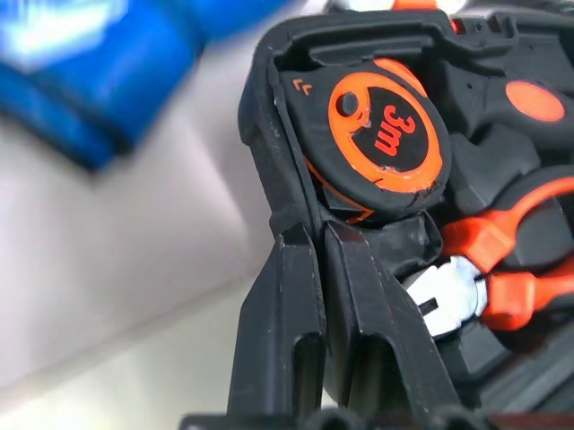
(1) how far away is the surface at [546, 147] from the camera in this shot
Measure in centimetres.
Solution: 15.0 cm
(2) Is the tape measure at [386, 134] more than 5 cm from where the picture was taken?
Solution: Yes
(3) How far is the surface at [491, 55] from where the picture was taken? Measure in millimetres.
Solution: 144 mm
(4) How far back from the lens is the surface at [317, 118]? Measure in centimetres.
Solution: 10.6 cm
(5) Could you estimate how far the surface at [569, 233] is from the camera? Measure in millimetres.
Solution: 135 mm
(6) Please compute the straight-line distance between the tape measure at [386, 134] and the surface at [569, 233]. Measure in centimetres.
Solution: 8.8 cm
